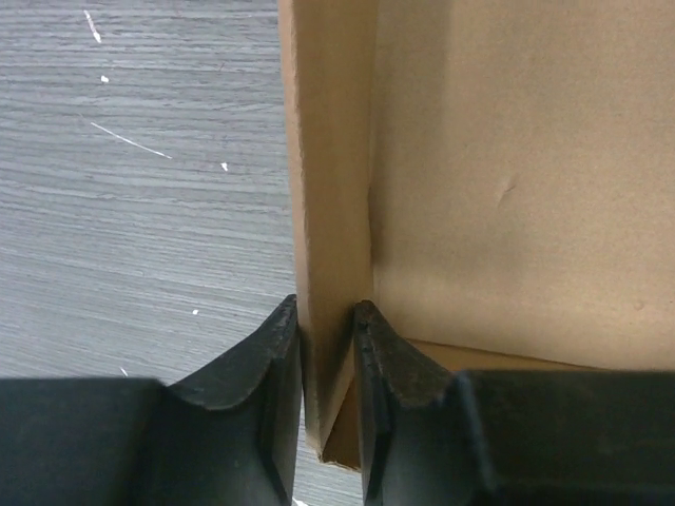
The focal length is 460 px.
Which is closer: the spot at (534, 149), the spot at (26, 172)?
spot at (534, 149)

Work out whether the spot at (166, 75) or the spot at (296, 368) is the more distant one.
spot at (166, 75)

If I'm looking through this camera, how far away is the spot at (396, 167)? (in millimetres) No need to be exact. Digits only.
149

Please tell me the depth of the spot at (499, 195) as seen from the camera. (in millimetres) No need to be exact. Digits only.
144

The spot at (396, 167) and the spot at (250, 99): distance? (in millimetres) No need to be exact. Digits only.
56

Estimate the true distance between the spot at (534, 149) and the spot at (166, 75). (in millimetres) No need to be exact. Digits only.
127

